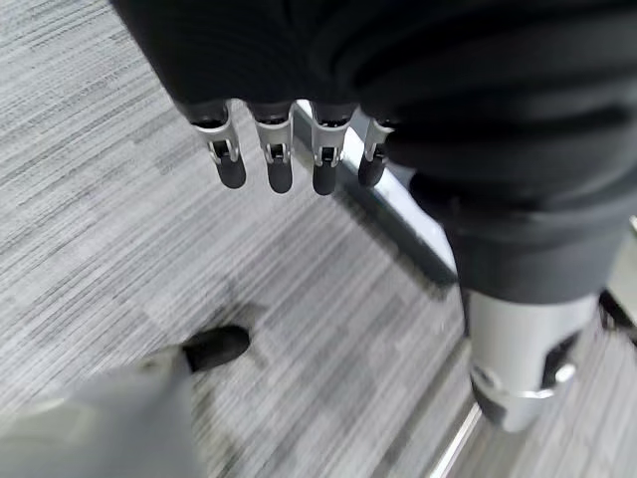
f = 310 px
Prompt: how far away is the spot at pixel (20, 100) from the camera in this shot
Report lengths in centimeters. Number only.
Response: 55.8

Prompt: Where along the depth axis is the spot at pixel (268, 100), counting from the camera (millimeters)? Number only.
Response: 86

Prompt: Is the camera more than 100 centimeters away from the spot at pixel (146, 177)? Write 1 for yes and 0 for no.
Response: 0

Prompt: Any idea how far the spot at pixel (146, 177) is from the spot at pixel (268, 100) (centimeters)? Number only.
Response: 62.2

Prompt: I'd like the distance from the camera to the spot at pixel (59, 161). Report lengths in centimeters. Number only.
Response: 56.2

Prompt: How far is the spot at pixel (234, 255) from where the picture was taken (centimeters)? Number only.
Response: 63.0

